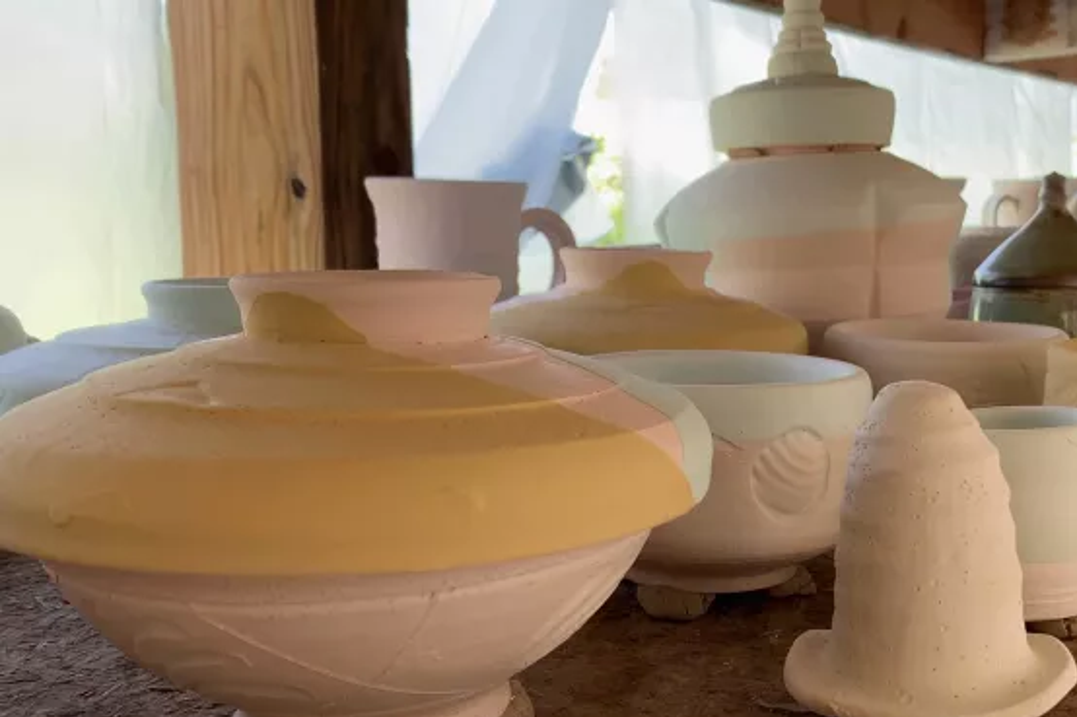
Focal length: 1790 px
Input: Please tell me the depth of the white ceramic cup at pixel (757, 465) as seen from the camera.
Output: 70.0 centimeters
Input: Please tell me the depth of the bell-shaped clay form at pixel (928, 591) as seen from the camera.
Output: 62.2 centimeters
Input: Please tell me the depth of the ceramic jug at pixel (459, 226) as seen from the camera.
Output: 96.6 centimeters
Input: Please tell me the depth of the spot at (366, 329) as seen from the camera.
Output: 59.3 centimeters
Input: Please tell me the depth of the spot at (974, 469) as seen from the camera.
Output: 62.9 centimeters
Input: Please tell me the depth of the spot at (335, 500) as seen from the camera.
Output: 54.2 centimeters
